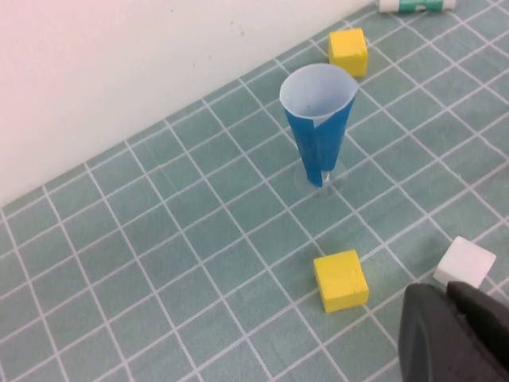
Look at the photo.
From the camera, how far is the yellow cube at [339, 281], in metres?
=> 0.395 metres
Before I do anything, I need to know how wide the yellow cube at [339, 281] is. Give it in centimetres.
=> 3.8 centimetres
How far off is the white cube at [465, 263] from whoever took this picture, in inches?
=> 15.6 inches
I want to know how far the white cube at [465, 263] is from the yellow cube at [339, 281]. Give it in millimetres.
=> 103 millimetres
